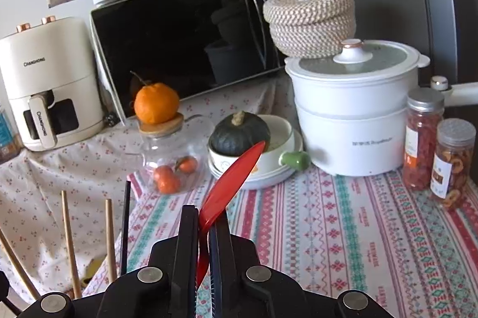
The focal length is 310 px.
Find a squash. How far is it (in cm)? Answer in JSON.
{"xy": [240, 131], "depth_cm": 51.2}
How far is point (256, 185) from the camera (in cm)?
50.2
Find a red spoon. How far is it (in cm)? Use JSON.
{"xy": [233, 178], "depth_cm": 12.1}
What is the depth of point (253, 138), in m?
0.507
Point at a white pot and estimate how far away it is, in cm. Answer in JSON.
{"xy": [349, 95], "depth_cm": 39.9}
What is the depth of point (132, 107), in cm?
65.1
